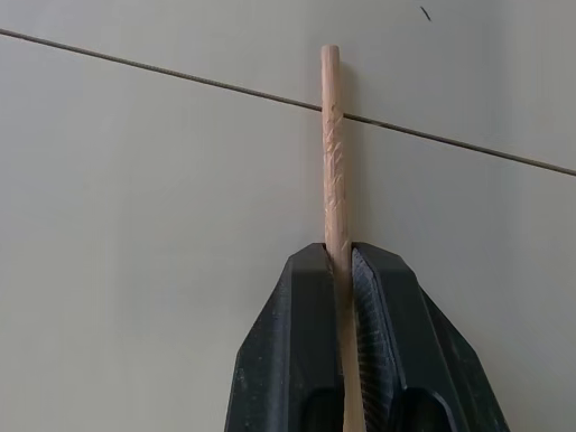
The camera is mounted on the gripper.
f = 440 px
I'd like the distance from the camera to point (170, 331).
The distance from the camera to point (170, 331) is 10.0 cm.

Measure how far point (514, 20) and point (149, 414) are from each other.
A straight line from point (514, 20) to point (149, 414) would be 13.6 cm long.

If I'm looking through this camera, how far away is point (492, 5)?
The camera sees point (492, 5) at a depth of 12.0 cm.

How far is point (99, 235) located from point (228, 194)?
Going straight from point (99, 235) to point (228, 194) covers 3.1 cm.

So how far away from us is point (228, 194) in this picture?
From where the picture was taken, point (228, 194) is about 10.6 cm away.

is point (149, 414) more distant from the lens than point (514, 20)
no

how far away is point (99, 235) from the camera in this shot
Relative to the camera, point (99, 235) sits at a depth of 10.3 cm.

